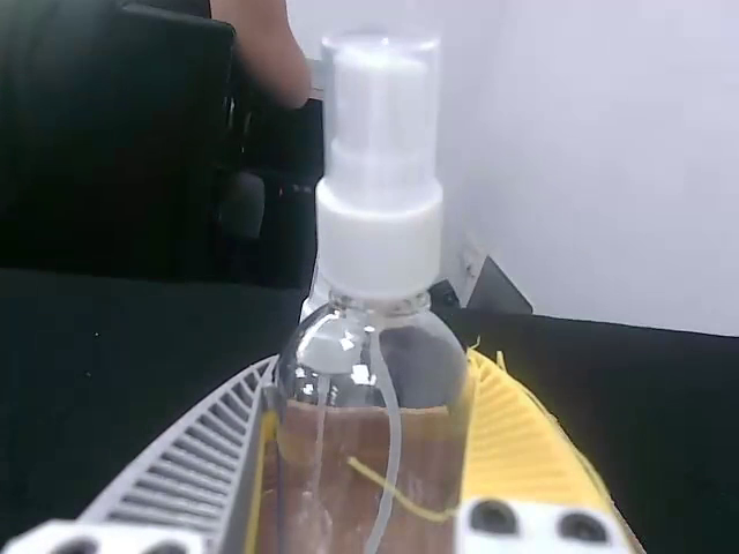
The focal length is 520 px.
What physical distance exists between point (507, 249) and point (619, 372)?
85.3 centimetres

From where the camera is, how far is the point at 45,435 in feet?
0.88

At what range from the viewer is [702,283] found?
788 millimetres

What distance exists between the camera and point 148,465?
8.7 cm

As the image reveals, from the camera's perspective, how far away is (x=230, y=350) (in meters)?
0.36

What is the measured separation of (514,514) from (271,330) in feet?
1.05

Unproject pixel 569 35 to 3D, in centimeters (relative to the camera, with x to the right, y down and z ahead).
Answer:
(42.0, -46.5, 103.6)

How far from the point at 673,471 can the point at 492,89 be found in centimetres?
109.4

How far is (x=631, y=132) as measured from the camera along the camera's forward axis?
90.4 centimetres

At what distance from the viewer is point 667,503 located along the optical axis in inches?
12.47

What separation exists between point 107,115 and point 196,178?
100mm

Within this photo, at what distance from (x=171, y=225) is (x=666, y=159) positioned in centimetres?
75.9

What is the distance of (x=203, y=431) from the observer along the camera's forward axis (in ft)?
0.32

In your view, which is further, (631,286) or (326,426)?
(631,286)

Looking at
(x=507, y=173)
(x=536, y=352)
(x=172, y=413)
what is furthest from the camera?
(x=507, y=173)

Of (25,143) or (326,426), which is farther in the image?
(25,143)

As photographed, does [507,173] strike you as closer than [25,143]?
No

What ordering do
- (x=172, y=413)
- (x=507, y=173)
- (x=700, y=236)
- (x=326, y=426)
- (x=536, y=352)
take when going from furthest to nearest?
(x=507, y=173) → (x=700, y=236) → (x=536, y=352) → (x=172, y=413) → (x=326, y=426)

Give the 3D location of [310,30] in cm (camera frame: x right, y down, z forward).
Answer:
(-13.6, -70.9, 154.9)

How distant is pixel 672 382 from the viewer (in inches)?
17.37

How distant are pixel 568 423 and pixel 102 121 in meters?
0.46

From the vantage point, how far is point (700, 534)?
30.0cm

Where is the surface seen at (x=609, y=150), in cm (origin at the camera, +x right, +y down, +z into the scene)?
(45.5, -21.7, 94.8)
